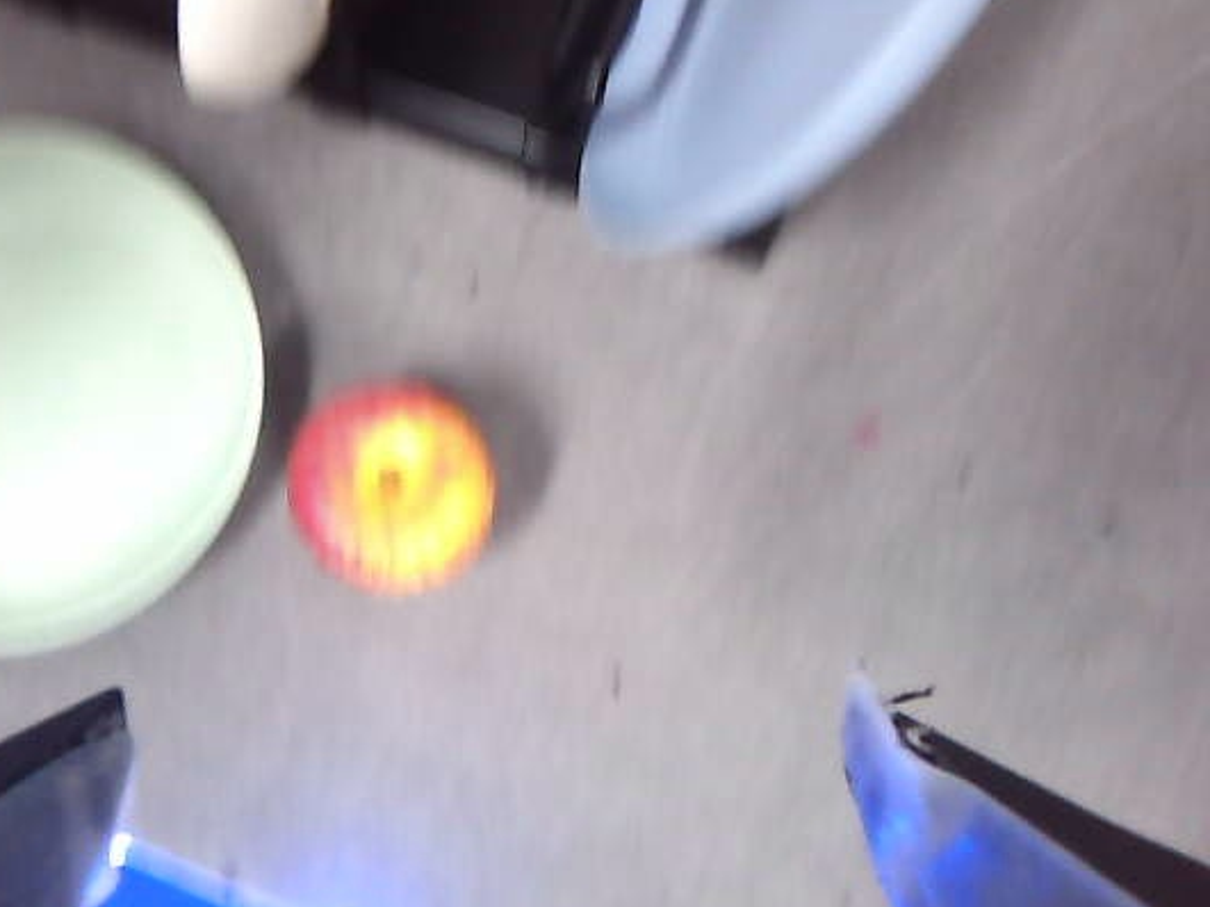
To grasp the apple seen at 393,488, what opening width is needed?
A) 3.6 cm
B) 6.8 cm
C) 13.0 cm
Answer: B) 6.8 cm
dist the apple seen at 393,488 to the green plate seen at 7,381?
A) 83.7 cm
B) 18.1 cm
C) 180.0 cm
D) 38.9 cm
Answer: B) 18.1 cm
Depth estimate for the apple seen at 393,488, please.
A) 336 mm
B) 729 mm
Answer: A) 336 mm
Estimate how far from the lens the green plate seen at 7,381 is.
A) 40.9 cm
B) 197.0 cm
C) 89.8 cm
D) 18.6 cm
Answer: A) 40.9 cm
